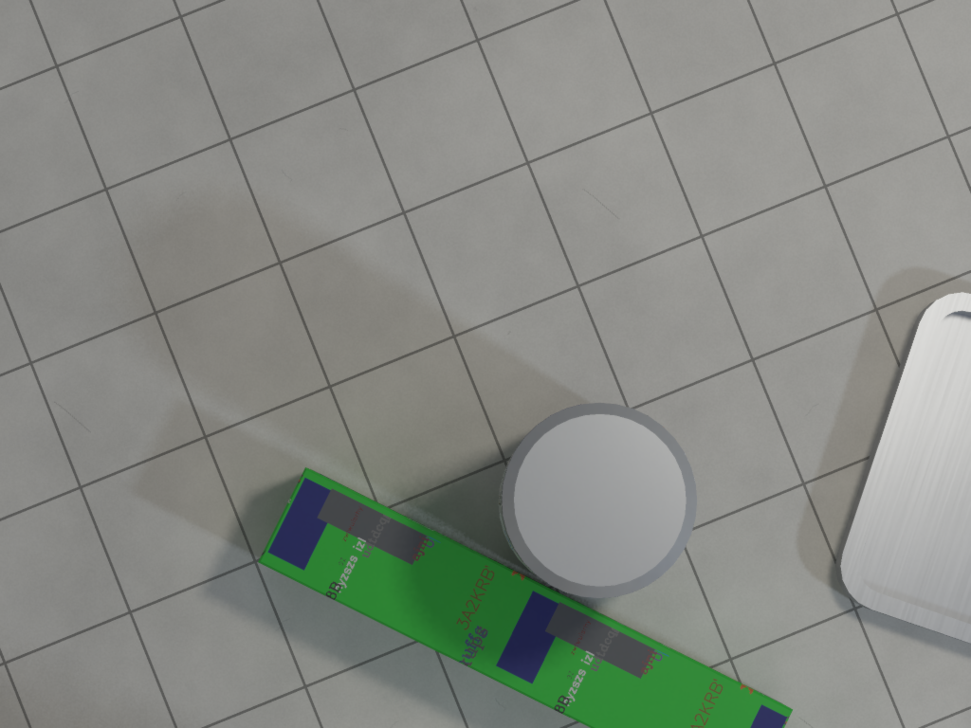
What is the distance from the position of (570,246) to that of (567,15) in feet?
0.29

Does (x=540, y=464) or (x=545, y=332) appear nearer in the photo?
(x=540, y=464)

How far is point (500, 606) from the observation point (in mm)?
1076

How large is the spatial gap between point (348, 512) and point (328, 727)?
92mm

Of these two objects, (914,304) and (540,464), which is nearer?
(540,464)

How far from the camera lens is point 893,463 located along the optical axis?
1121 millimetres

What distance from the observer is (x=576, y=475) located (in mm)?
1001

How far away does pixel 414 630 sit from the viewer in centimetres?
107.5

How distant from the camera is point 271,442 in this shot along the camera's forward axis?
1.12 metres

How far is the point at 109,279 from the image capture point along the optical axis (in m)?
1.13

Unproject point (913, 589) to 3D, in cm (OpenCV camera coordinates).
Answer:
(16.1, 8.5, 111.8)

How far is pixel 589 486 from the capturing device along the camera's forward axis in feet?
3.28

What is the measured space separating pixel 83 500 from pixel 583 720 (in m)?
0.21

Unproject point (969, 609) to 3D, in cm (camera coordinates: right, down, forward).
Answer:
(18.2, 9.2, 111.8)

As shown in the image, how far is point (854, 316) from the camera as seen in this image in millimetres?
1127

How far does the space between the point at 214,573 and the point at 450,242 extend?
15.4 cm
